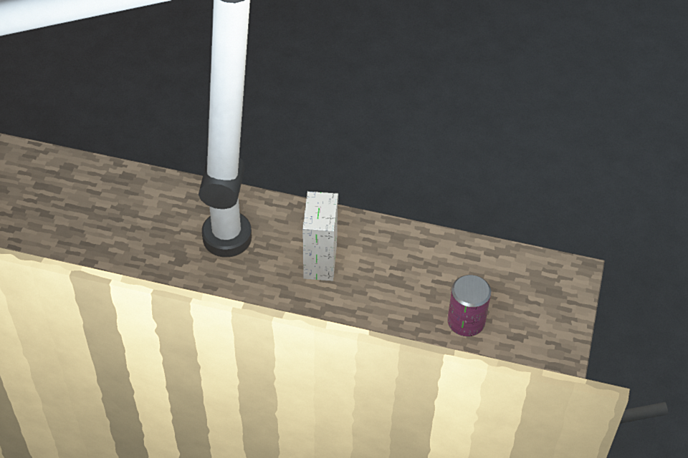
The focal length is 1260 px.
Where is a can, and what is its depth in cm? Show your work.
Position in the image: (469, 305)
Edge pixels: (463, 336), (474, 275)
Apparent span = √((474 − 463)² + (336 − 275)²) = 62 px
Actual span ≈ 12.4 cm
Distance from the camera = focal length × actual span ÷ apparent span = 1260 × 12.4 ÷ 62 = 252.0 cm
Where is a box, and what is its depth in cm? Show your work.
Position in the image: (319, 235)
Edge pixels: (303, 235), (336, 236)
Apparent span = √((336 − 303)² + (236 − 235)²) = 33 px
Actual span ≈ 6.3 cm
Distance from the camera = focal length × actual span ÷ apparent span = 1260 × 6.3 ÷ 33 = 240.5 cm
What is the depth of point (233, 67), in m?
2.145
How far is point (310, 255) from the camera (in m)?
2.451
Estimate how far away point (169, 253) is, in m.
2.549
